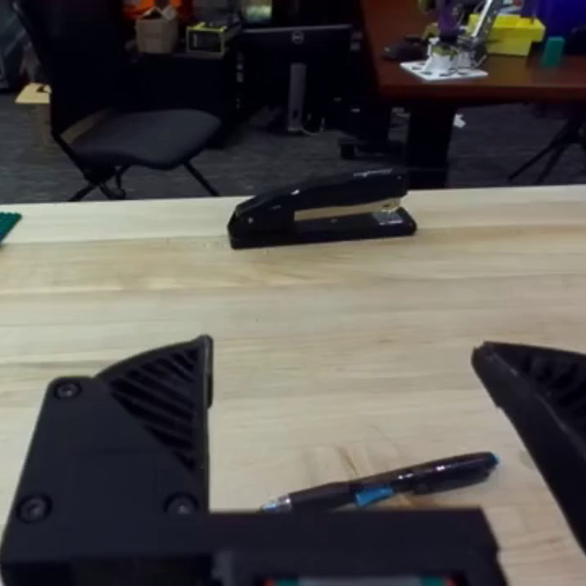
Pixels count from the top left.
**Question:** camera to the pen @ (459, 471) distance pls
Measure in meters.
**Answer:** 0.331 meters

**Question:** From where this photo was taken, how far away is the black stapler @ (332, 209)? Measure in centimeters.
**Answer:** 55.9 centimeters

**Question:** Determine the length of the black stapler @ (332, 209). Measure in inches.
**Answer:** 6.2 inches

